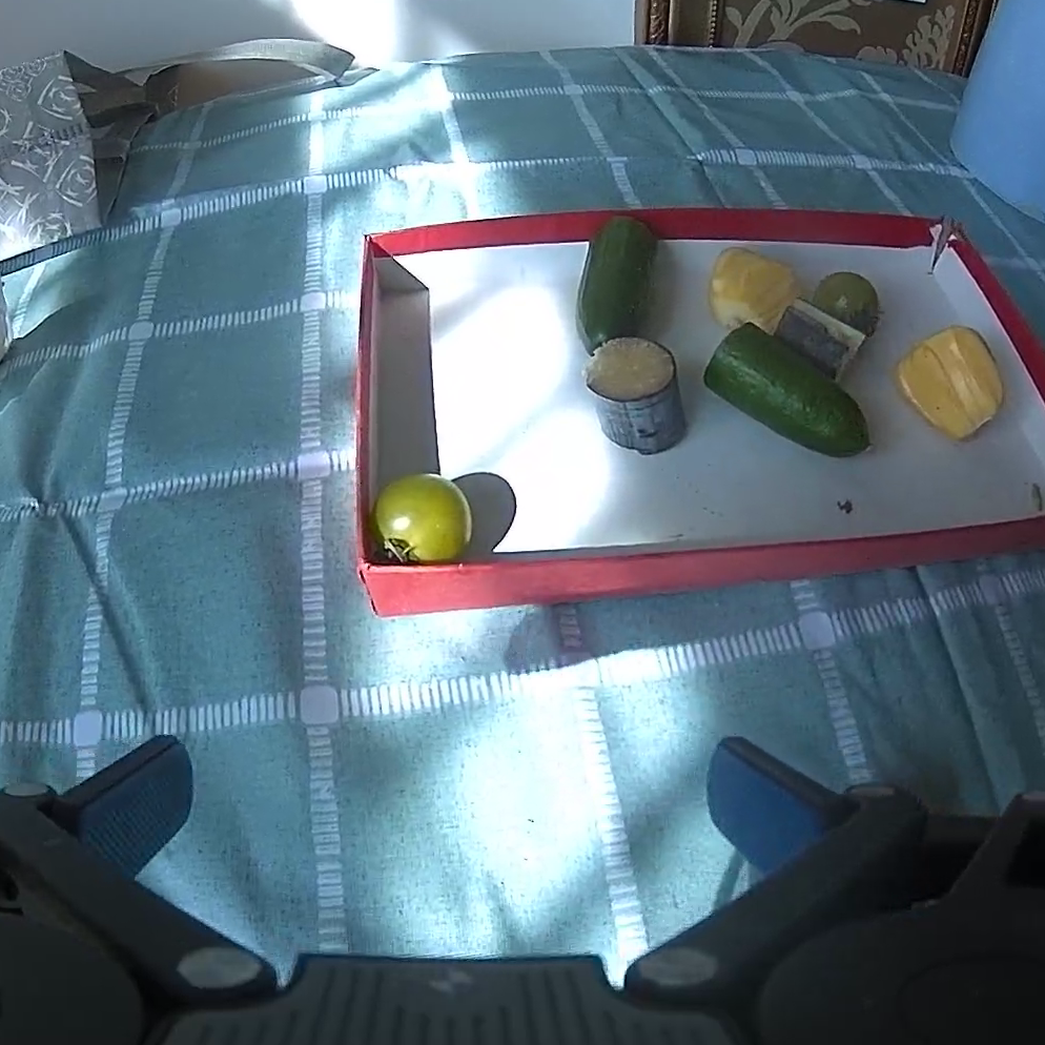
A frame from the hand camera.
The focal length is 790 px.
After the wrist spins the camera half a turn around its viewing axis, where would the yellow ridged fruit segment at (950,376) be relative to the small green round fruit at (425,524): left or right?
left
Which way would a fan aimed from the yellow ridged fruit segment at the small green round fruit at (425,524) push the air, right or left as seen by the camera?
left
